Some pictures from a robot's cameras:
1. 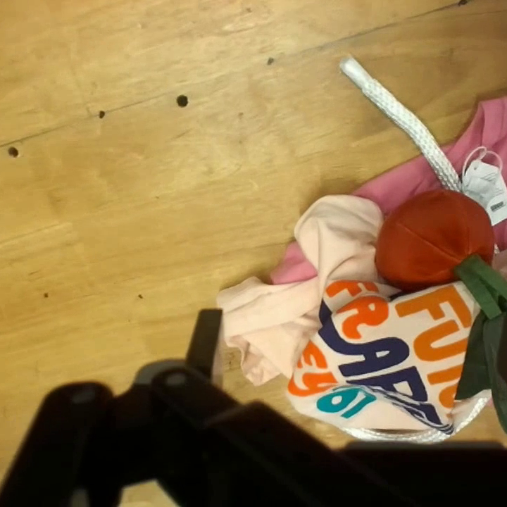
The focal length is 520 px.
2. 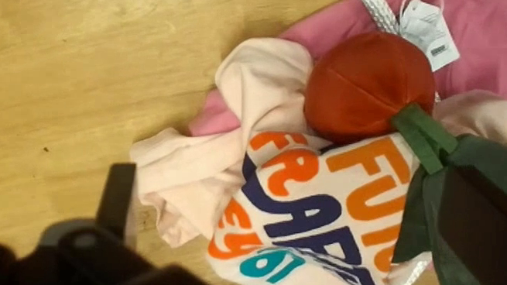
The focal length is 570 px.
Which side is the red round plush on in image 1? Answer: Right.
